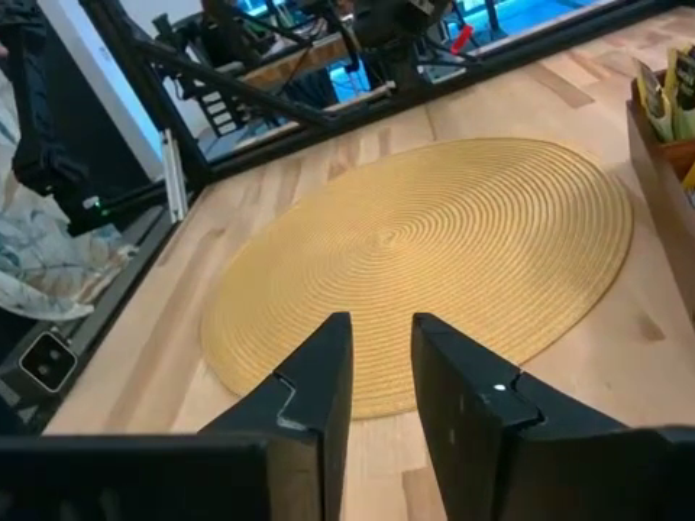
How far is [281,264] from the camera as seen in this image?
1.479 ft

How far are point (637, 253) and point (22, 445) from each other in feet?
1.055

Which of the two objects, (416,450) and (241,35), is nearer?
(416,450)

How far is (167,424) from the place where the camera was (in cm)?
32.6

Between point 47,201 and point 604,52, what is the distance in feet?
9.797

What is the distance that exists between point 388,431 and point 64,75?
11.701 feet

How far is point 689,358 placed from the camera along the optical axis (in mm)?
220

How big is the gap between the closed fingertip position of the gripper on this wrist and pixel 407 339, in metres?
0.198

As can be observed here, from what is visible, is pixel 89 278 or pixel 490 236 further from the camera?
pixel 89 278

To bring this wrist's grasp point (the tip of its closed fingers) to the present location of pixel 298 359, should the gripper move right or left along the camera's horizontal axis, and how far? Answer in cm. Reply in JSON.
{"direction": "left", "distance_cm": 1.8}

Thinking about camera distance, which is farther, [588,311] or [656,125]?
[656,125]

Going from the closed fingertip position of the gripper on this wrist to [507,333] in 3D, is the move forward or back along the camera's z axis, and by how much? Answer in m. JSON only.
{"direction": "forward", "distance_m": 0.166}

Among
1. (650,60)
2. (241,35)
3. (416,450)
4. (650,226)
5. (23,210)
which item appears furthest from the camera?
(23,210)

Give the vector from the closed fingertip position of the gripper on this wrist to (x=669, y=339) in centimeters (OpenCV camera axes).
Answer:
(14.9, 2.0, 12.3)

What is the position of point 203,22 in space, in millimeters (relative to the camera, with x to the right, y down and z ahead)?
(-686, -1132, 2236)

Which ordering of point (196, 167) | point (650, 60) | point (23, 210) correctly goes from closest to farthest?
1. point (650, 60)
2. point (196, 167)
3. point (23, 210)

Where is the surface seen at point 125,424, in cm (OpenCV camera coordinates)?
(-16.4, 12.1, 34.5)

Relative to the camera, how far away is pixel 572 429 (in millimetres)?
60

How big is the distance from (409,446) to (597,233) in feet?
0.625

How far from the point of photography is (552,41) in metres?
0.650

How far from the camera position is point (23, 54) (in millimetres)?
731

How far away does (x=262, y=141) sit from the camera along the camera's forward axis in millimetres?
787

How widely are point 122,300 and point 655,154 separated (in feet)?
1.708

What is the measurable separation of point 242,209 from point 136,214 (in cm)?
29.9

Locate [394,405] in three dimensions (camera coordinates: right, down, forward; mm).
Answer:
(26, 81, 264)

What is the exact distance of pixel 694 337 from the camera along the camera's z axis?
227 millimetres

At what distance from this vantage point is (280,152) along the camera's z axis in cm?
75.0
